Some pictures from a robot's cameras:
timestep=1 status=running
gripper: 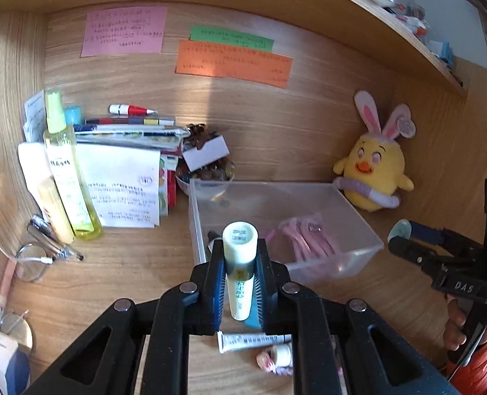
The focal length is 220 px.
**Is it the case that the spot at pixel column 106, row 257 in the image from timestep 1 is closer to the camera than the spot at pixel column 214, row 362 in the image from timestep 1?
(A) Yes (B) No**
(B) No

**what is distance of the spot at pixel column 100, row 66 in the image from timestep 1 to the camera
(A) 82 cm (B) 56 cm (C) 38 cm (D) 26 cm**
(D) 26 cm

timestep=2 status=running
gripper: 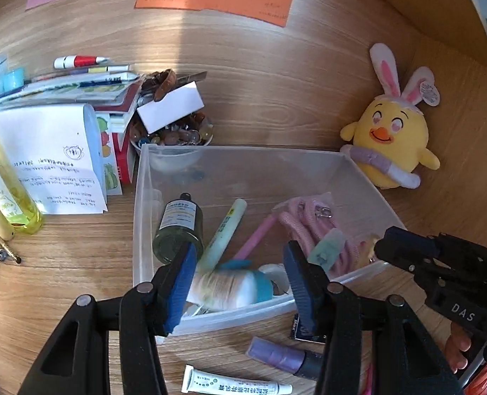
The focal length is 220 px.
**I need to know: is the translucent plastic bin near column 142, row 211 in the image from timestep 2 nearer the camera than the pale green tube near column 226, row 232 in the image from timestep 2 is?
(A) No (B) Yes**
(B) Yes

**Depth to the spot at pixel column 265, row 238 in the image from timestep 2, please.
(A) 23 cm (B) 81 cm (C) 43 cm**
(A) 23 cm

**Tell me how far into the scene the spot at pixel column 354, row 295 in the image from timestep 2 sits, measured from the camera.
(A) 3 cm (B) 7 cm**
(B) 7 cm

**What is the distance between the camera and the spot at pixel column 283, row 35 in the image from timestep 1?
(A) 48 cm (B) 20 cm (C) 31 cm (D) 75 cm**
(C) 31 cm

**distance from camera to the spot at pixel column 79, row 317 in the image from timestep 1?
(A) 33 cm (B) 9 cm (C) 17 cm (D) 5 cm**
(C) 17 cm

